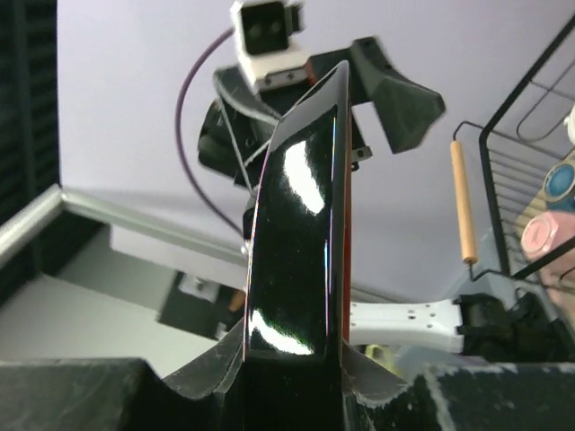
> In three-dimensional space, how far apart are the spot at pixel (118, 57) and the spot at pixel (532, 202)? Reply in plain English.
Best guess: 32.2 inches.
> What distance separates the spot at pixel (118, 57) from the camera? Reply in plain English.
28.4 inches, roughly.
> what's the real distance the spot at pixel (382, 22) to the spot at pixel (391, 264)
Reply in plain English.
Somewhere around 20.5 inches.
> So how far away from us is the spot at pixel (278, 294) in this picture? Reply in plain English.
3.8 inches or so.
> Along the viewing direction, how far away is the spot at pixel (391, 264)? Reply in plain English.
I'd say 35.9 inches.
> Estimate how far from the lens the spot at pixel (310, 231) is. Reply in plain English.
Maybe 4.0 inches.
